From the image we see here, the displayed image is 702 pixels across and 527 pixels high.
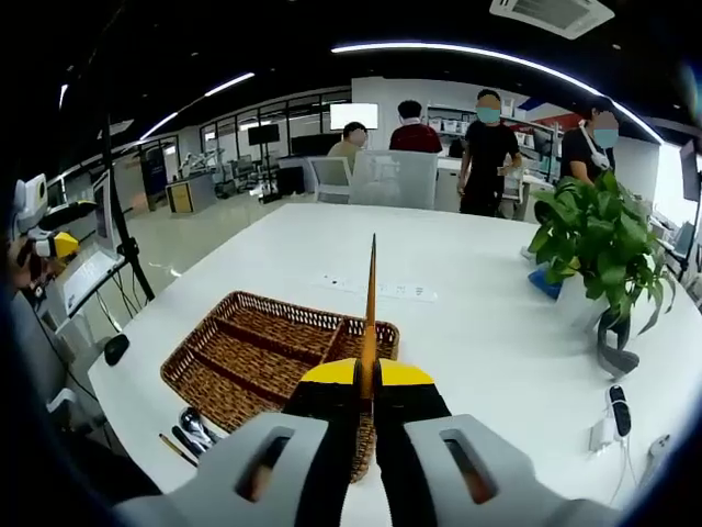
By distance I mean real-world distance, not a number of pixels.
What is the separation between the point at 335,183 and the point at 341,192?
4.40 inches

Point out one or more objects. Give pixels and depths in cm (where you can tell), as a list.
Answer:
- slim utensil [369,302]
- wicker tray [258,356]: 34.3 cm
- white worktop [460,329]: 39.8 cm
- potted plant [598,246]

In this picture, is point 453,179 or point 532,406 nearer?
point 532,406

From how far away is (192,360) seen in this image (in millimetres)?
309

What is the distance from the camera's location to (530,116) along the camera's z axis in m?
3.197

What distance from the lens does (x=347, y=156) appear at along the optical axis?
2.011m

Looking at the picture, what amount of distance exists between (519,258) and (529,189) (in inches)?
86.64

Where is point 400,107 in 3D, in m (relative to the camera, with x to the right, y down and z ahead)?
(0.350, -1.437, 1.878)

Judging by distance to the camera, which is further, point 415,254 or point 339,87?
point 339,87

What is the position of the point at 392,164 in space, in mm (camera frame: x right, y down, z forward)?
(138, -461, 1089)

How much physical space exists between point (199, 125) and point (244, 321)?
294.94 inches

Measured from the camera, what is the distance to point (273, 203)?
3.948m

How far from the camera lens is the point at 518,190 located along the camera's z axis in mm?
2138

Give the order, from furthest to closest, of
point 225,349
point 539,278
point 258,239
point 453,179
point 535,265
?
point 453,179 > point 258,239 > point 535,265 > point 539,278 > point 225,349

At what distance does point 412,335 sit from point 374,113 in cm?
289.5

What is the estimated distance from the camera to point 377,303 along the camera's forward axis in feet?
1.557

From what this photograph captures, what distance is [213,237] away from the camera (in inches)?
109.36

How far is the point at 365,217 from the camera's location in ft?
3.008
